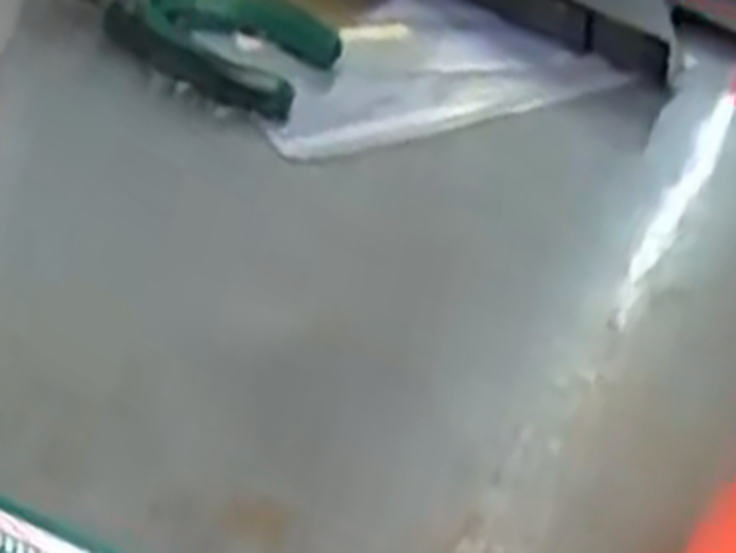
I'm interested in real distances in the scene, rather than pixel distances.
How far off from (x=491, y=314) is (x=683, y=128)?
14.0 centimetres

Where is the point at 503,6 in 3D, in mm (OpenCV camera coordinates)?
(54, -107, 632)

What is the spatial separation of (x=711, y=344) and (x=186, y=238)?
174mm

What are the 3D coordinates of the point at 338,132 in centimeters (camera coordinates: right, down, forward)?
(-1.1, -5.3, 58.7)

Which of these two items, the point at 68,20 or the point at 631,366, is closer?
the point at 631,366

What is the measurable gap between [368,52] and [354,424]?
0.698ft

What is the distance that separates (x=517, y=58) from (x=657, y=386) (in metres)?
0.182

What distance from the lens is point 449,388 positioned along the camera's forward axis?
0.466 metres

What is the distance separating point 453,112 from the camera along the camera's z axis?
0.599m

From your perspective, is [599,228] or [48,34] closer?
[599,228]

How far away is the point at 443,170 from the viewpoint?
22.27 inches

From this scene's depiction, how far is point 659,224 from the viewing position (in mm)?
553

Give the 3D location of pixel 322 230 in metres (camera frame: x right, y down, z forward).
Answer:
(-0.015, -0.015, 0.522)

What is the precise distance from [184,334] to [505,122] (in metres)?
0.164

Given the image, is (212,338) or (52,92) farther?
(52,92)

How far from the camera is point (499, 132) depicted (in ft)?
1.927

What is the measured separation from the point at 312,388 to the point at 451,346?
0.048 m

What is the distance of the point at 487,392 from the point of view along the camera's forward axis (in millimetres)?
473

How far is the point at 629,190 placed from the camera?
1.869 feet

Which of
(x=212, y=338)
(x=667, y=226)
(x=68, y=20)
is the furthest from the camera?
(x=68, y=20)

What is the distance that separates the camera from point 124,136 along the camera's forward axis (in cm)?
58.3

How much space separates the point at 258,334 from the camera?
1.614 feet

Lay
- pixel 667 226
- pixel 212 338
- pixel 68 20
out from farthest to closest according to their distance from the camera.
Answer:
pixel 68 20, pixel 667 226, pixel 212 338
